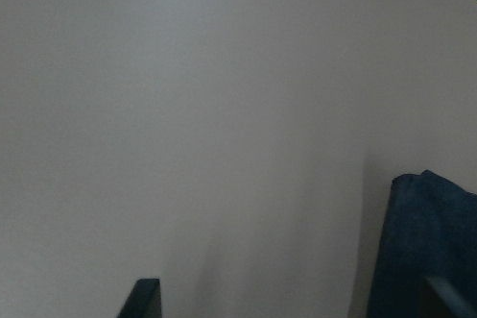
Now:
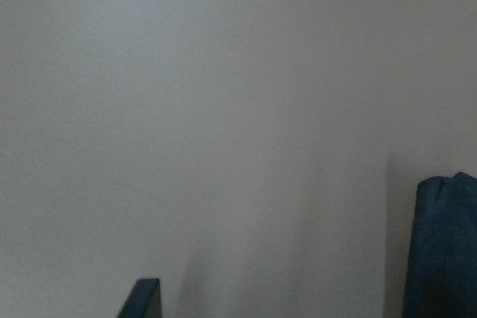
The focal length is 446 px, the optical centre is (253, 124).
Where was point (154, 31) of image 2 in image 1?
[182, 137]
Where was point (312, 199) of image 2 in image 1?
[332, 304]
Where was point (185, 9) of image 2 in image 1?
[212, 112]
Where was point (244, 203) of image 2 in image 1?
[269, 312]
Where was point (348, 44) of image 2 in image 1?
[365, 139]
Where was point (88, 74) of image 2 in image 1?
[122, 187]
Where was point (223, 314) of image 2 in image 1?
out of view
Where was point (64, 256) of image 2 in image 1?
out of view
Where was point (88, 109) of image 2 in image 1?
[123, 224]
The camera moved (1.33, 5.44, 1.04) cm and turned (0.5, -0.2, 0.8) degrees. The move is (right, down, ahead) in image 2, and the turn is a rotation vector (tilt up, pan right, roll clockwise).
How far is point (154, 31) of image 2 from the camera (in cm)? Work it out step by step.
Match in image 1: (182, 137)
Lens distortion: small
Corrected for the turn = (182, 137) rotated by (-0.5, 0.2, -0.8) degrees = (184, 142)
Parallax in y = 142 - 31 = 111 px
Pixels from centre = 142 - 124 = 18 px
Depth = (focal length * move down - pixels from centre * move ahead) / parallax = (446 * 5.44 - 18 * 1.04) / 111 = (2426.24 - 18.72) / 111 = 2407.52 / 111 = 21.7 cm
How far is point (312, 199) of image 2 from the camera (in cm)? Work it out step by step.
Match in image 1: (332, 304)
Lens distortion: small
Corrected for the turn = (332, 304) rotated by (-0.5, 0.2, -0.8) degrees = (336, 308)
Parallax in y = 308 - 199 = 109 px
Pixels from centre = 308 - 124 = 184 px
Depth = (focal length * move down - pixels from centre * move ahead) / parallax = (446 * 5.44 - 184 * 1.04) / 109 = (2426.24 - 191.36) / 109 = 2234.88 / 109 = 20.5 cm
